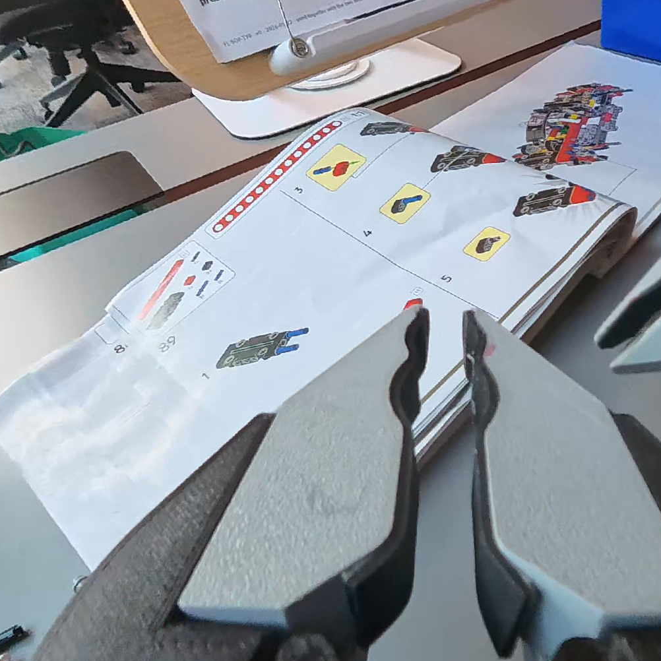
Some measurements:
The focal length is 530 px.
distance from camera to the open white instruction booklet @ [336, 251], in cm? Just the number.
29.1
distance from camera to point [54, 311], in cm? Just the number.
34.9
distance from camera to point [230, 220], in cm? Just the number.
33.1
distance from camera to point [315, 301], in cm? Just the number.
27.7
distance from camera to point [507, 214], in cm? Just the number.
26.7
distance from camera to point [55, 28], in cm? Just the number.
208.8
